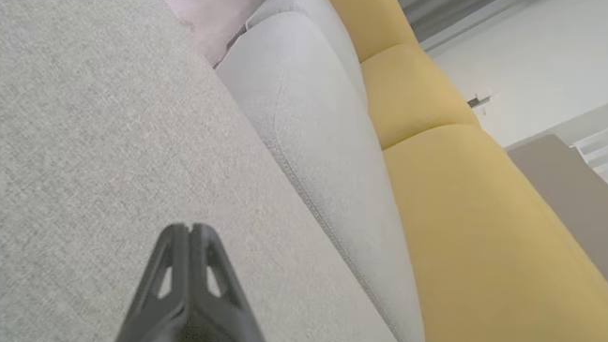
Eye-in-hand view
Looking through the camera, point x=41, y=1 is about 21 cm away.
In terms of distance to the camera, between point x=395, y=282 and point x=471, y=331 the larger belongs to point x=471, y=331.
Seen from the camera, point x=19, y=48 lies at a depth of 18 cm.
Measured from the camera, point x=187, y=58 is 35 cm away.
